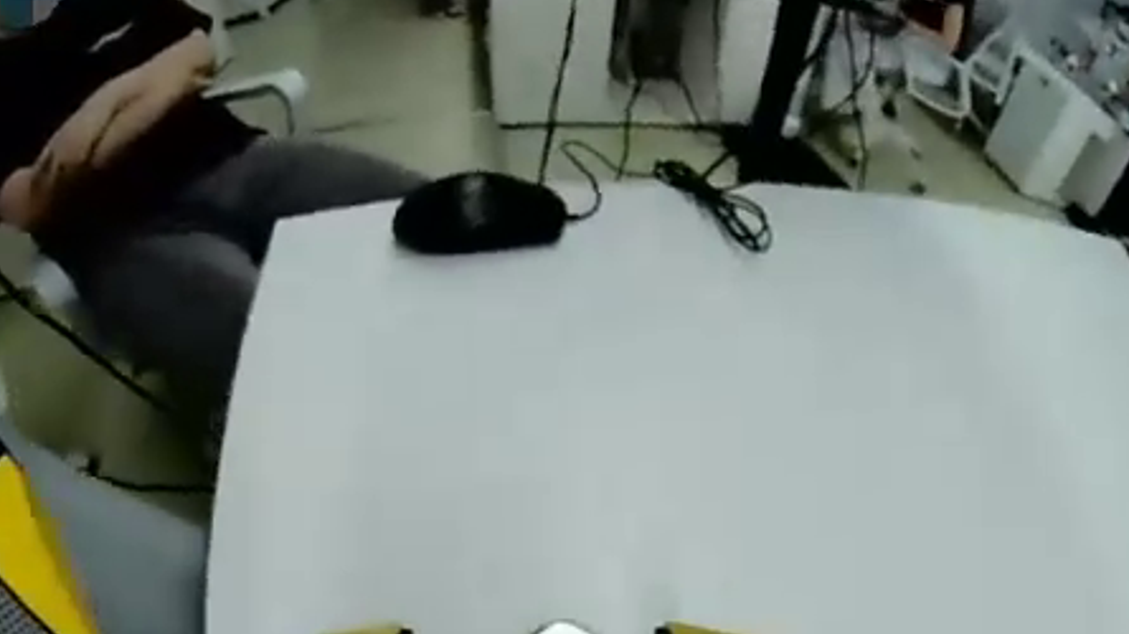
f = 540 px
- If this photo were rotated a full 360 degrees, would the dark mouse at column 478, row 211 end up to the left or right of the seated person at column 97, row 117?
= right
- Measuring each object's horizontal distance from the right edge of the image, which is closer, the dark mouse at column 478, row 211 or the seated person at column 97, row 117?
= the dark mouse
- If the seated person at column 97, row 117 and the dark mouse at column 478, row 211 were slid sideways until both sat on one line of sight from the camera, which would block the view of the other, the dark mouse at column 478, row 211 or the seated person at column 97, row 117?
= the dark mouse
